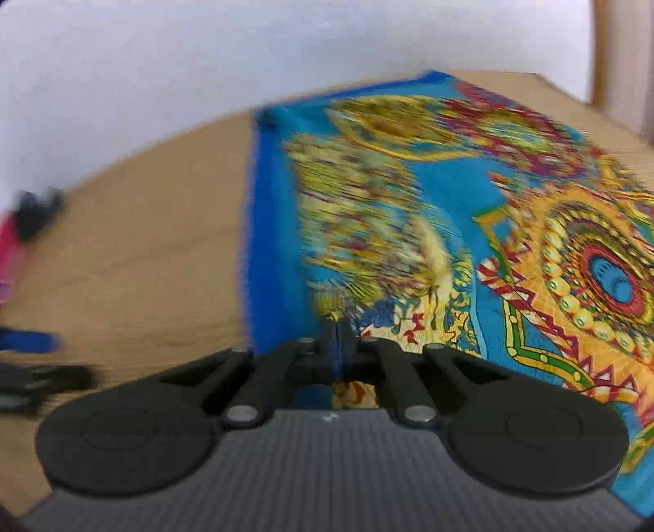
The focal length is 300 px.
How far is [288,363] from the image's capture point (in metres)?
0.089

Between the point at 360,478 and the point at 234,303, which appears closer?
the point at 360,478

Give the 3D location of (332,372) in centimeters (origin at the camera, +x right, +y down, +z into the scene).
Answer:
(0.0, 3.1, 9.9)

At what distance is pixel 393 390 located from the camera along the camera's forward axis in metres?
0.071

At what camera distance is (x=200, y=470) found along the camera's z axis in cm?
4.2

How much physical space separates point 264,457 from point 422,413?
3.5cm

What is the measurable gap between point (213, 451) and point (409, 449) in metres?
0.037

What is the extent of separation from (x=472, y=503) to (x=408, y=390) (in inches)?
1.45

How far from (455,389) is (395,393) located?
0.016 metres

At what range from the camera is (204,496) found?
0.037 m

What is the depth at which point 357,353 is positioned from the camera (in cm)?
10.8

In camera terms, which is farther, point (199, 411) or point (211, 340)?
point (211, 340)

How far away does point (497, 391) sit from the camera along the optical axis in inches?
2.51

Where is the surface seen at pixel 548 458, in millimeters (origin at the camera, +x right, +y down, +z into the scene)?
(41, 34, 39)

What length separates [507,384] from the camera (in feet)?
0.215

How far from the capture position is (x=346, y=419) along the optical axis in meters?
0.060

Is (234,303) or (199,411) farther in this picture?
(234,303)

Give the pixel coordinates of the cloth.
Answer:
[429,229]
